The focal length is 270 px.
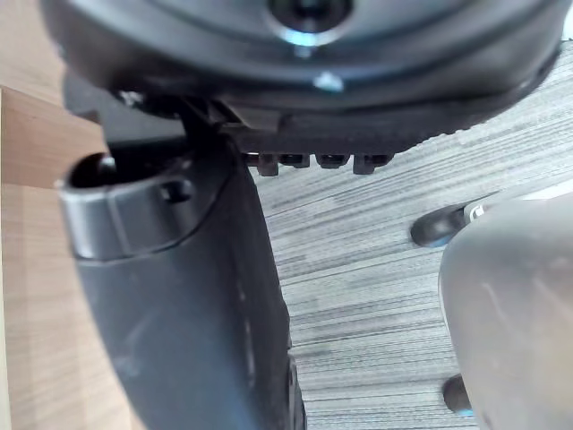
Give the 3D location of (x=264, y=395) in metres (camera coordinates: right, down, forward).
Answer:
(-0.008, 0.051, 0.078)

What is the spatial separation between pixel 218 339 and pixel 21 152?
1.782 ft

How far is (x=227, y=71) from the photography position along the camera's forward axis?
44 millimetres

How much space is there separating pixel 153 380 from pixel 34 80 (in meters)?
0.511

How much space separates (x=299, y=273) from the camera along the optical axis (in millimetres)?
656

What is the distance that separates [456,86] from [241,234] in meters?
0.054

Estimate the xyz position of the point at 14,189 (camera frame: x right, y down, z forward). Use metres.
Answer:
(-0.422, -0.046, 0.402)

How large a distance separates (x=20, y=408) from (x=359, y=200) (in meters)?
0.635

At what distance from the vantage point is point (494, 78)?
0.051 meters

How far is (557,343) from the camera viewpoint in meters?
0.122

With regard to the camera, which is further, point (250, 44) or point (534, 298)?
point (534, 298)

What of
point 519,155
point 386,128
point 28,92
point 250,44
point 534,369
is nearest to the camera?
point 250,44

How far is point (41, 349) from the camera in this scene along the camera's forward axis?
385 millimetres

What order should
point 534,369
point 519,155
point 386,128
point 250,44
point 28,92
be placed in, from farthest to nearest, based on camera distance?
point 519,155, point 28,92, point 534,369, point 386,128, point 250,44

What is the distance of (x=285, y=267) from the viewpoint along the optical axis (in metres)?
0.672

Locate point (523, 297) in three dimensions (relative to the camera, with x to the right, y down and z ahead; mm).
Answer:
(119, 40, 138)

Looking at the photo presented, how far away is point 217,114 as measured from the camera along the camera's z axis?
0.054m

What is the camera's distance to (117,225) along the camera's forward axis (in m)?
0.049

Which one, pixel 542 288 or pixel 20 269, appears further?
pixel 20 269

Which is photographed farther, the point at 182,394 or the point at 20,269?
the point at 20,269

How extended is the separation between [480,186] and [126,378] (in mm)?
606

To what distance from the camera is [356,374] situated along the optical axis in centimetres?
58.7

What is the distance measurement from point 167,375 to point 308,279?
0.594 m
